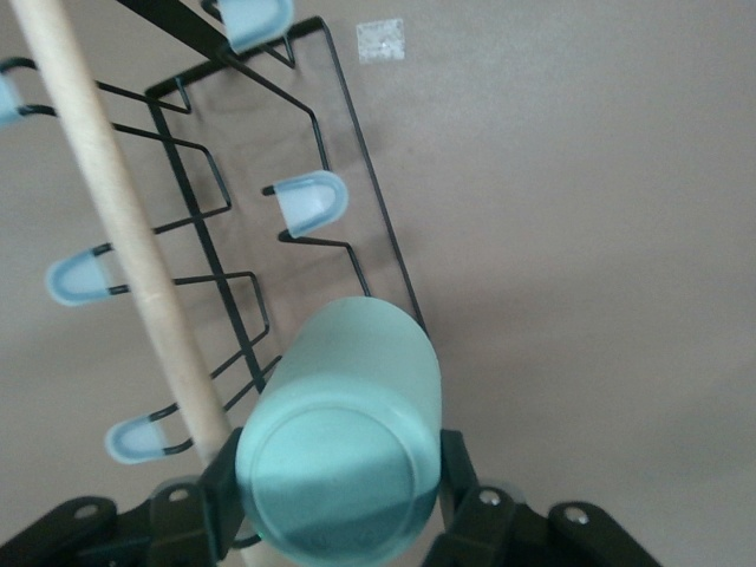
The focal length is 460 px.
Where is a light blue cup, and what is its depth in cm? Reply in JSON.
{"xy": [339, 451], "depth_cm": 11.3}
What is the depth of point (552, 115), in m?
0.29
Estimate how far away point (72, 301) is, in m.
0.18
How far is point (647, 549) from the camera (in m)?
0.33
